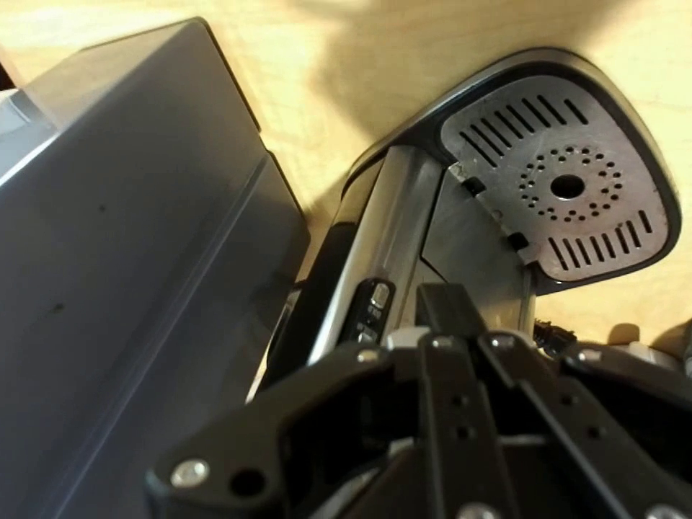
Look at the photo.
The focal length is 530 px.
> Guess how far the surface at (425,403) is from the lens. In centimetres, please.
Looking through the camera, the surface at (425,403) is about 9.8 centimetres away.
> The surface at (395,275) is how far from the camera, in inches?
Relative to the camera, the surface at (395,275) sits at a depth of 10.3 inches.
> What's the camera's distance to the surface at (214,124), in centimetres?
Along the camera's viewing axis, the surface at (214,124) is 33.1 centimetres out.
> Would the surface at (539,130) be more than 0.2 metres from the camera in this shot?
Yep
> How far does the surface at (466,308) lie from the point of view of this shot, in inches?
In camera coordinates, the surface at (466,308) has a depth of 5.9 inches.
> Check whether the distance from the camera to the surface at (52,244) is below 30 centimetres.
Yep
